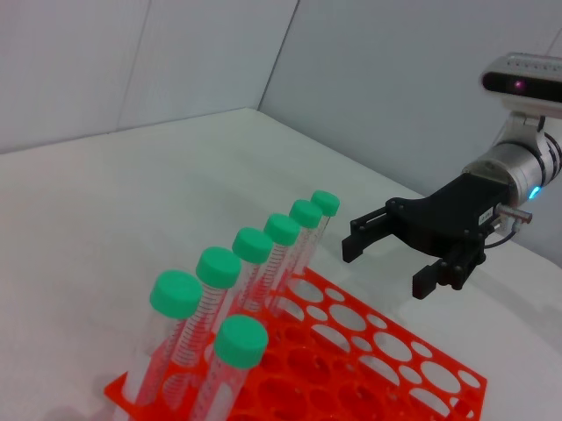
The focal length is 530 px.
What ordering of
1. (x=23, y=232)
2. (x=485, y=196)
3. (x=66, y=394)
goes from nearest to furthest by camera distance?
(x=66, y=394) → (x=23, y=232) → (x=485, y=196)

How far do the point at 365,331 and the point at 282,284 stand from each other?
0.068 meters

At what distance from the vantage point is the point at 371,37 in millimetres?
861

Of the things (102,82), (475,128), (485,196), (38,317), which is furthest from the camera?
(475,128)

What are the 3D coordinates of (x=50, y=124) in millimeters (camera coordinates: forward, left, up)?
(537, 223, 88)

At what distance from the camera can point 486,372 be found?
1.606 feet

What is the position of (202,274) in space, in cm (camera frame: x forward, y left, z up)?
(25.2, 3.4, -2.9)

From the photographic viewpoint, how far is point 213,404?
0.229 metres

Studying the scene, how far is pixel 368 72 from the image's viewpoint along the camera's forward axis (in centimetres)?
87.9

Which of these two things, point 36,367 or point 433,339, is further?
point 433,339

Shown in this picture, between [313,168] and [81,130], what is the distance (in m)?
0.343

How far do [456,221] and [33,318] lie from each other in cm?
31.7

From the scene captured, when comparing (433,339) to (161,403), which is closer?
(161,403)

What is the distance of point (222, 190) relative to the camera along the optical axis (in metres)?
0.607

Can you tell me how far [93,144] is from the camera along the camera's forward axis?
1.912 ft

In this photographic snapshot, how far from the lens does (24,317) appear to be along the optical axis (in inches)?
13.14

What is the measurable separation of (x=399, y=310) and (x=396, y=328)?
133 mm

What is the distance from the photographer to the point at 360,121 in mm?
908

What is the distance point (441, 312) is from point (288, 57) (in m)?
0.546

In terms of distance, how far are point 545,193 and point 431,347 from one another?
0.543m

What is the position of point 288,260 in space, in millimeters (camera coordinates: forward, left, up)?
(361, -9, -33)

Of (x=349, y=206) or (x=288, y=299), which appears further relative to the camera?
(x=349, y=206)

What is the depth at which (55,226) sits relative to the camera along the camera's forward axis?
0.428m
